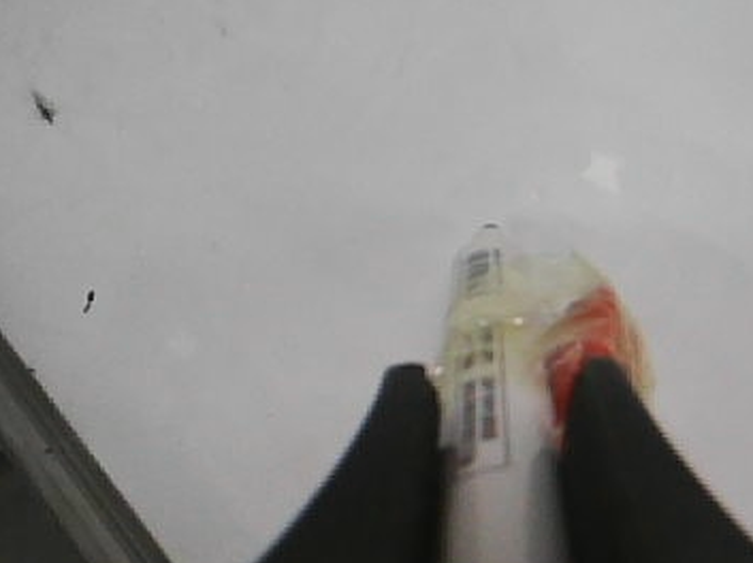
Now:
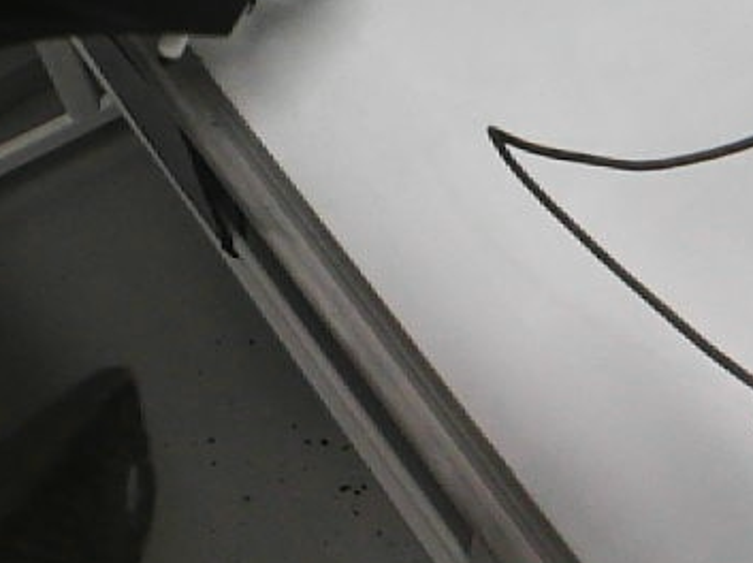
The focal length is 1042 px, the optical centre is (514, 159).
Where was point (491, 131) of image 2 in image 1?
hidden
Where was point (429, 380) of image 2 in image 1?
out of view
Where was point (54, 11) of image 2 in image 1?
moved
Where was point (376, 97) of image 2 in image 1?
[236, 398]
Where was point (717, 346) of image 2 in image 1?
out of view
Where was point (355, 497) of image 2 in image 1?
out of view
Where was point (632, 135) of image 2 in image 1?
hidden
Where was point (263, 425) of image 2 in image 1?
out of view
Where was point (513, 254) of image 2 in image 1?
out of view
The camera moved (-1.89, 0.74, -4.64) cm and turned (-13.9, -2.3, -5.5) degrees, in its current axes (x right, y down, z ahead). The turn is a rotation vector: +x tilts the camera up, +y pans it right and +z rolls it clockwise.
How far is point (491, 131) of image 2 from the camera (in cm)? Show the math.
Same point in image 1: hidden, so can't triangulate
Depth by eye: about 29.1 cm
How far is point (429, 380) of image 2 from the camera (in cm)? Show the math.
Same point in image 1: out of view, so can't triangulate
Depth by eye: about 30.0 cm
